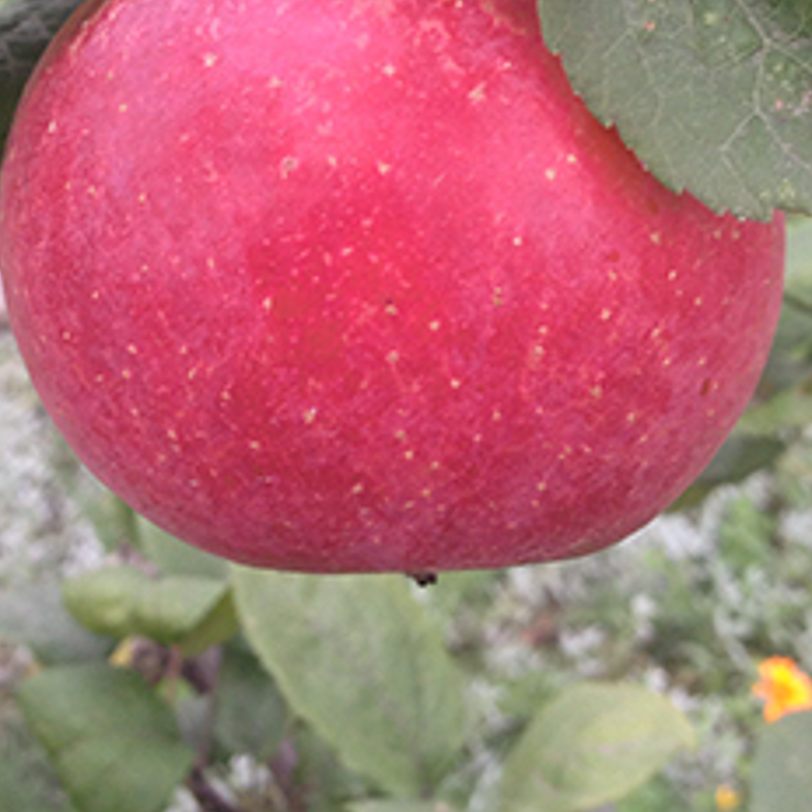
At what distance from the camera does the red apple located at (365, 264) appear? 21.9 centimetres
